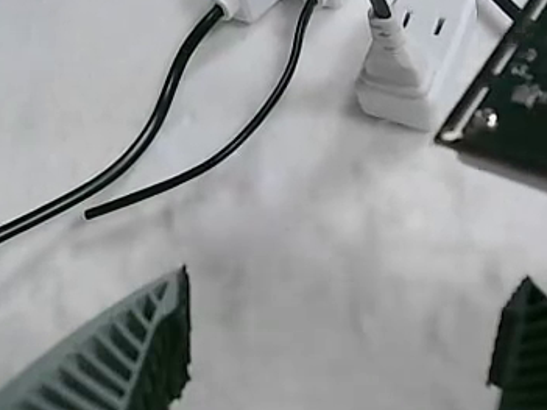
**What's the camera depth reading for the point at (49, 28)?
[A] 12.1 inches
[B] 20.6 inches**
A

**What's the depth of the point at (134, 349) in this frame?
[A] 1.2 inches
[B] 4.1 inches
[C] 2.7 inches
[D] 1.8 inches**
B

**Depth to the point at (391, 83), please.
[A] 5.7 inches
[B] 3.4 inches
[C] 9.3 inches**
C

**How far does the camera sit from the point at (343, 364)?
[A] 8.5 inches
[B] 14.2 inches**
A

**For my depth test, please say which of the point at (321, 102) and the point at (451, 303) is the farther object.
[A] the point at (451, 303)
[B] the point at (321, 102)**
B

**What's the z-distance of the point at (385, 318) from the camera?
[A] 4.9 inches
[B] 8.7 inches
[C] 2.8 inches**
B

